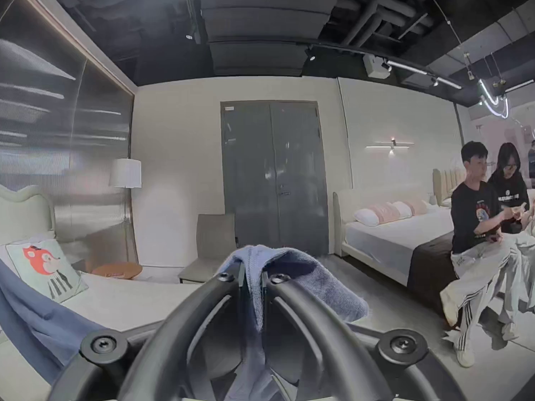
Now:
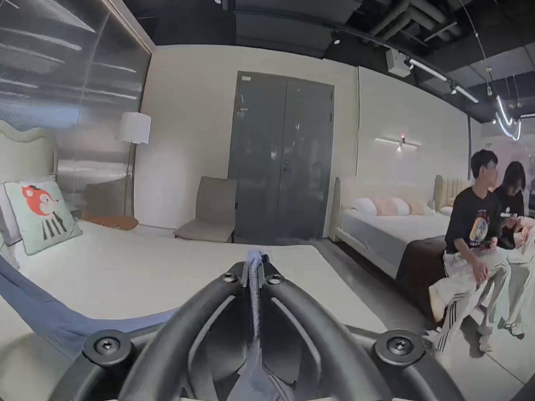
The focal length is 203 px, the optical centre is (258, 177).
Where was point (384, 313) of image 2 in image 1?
[399, 321]
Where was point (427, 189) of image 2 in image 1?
[426, 185]
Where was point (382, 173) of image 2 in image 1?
[378, 179]
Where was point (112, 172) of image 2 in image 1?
[110, 216]
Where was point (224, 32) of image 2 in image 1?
[202, 65]
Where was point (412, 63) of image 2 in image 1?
[389, 64]
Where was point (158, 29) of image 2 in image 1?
[137, 69]
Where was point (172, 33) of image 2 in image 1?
[151, 72]
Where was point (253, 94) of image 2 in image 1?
[239, 122]
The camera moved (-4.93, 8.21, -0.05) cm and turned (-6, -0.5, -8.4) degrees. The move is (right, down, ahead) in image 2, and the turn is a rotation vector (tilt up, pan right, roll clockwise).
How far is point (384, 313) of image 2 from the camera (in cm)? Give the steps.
Same point in image 1: (399, 321)
Lens distortion: too large to triangulate
Depth by eye ~ 110.5 cm
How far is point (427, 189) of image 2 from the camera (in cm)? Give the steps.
Same point in image 1: (426, 185)
Lens distortion: too large to triangulate
Depth by eye ~ 296.3 cm
